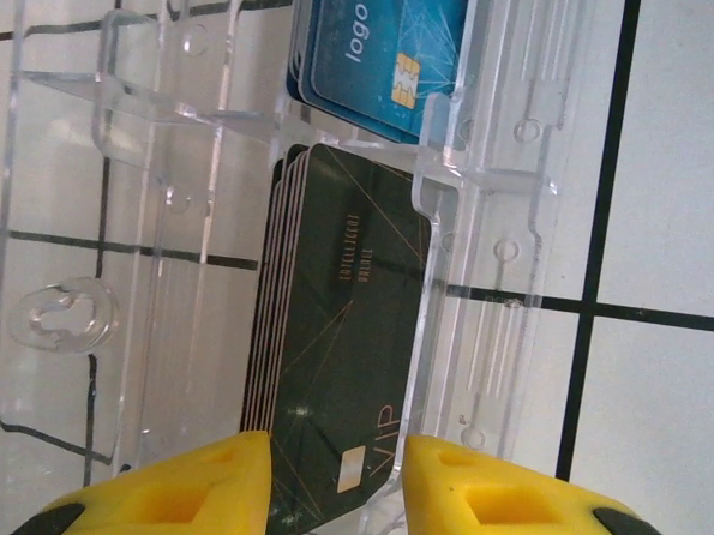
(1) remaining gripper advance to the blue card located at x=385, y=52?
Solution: 0.047m.
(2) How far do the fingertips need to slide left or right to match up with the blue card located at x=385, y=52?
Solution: 0.011m to the right.
